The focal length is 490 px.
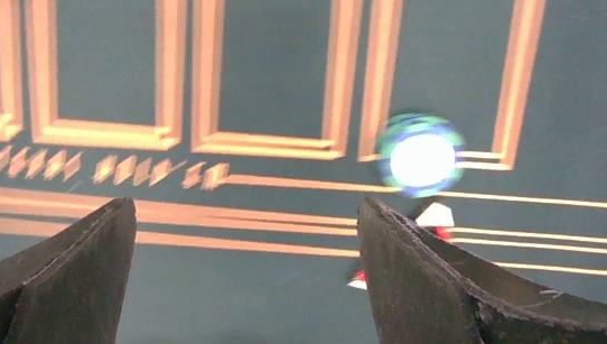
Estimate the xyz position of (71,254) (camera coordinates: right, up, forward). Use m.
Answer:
(-0.046, -0.017, 0.093)

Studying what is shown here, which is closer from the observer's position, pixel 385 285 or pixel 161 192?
pixel 385 285

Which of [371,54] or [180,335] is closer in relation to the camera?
[371,54]

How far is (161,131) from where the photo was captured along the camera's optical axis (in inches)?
10.37

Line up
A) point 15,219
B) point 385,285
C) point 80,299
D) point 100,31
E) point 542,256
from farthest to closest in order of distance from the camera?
point 542,256
point 15,219
point 100,31
point 385,285
point 80,299

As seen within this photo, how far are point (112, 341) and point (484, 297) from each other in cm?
9.2

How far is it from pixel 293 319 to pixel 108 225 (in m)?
0.201

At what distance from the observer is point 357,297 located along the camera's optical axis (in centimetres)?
29.6

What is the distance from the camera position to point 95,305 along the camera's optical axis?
0.108 m

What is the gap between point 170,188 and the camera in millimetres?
272

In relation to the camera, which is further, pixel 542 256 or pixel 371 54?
pixel 542 256

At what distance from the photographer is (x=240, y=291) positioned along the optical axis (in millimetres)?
291

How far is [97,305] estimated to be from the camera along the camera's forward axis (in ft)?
0.359

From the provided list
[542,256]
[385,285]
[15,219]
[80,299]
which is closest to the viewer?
[80,299]

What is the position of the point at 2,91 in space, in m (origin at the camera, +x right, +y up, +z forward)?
(-0.168, 0.045, 0.253)

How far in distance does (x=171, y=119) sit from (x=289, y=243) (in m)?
0.098

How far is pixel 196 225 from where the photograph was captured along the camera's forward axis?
0.279 meters

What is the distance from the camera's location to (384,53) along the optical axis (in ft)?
0.848

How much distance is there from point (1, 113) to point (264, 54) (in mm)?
153

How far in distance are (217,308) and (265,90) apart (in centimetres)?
13.5

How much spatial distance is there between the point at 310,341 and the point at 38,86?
0.218 m

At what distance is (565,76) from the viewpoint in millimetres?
266

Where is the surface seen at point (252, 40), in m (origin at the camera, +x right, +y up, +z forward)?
(-0.027, 0.069, 0.253)
